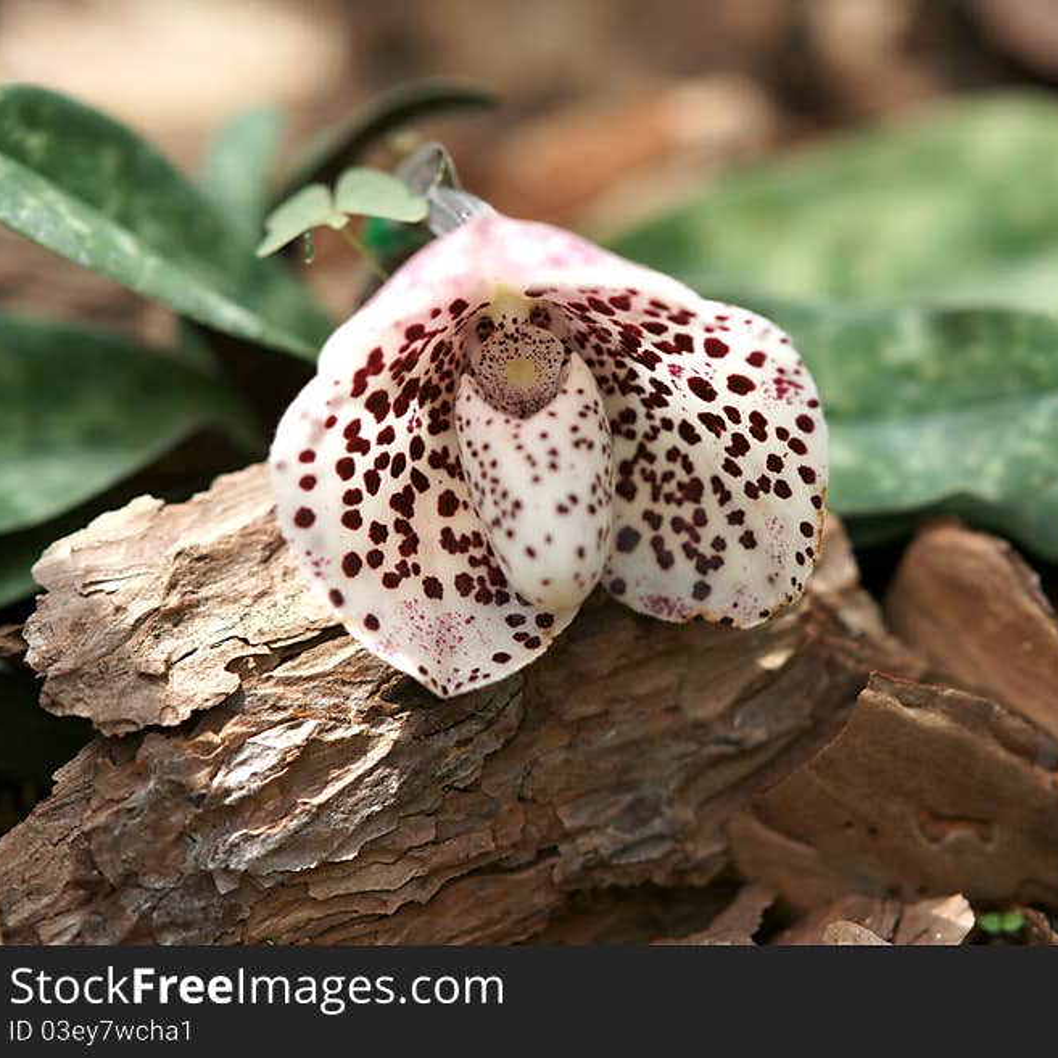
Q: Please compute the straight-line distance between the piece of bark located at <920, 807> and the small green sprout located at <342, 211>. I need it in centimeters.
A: 8.6 centimeters
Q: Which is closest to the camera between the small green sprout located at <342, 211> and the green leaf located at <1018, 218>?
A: The small green sprout
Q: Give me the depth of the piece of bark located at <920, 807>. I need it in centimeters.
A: 23.2 centimeters
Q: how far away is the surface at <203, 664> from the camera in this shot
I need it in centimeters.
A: 21.6 centimeters
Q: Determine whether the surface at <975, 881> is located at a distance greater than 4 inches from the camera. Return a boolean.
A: True
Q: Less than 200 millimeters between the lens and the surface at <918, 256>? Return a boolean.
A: False
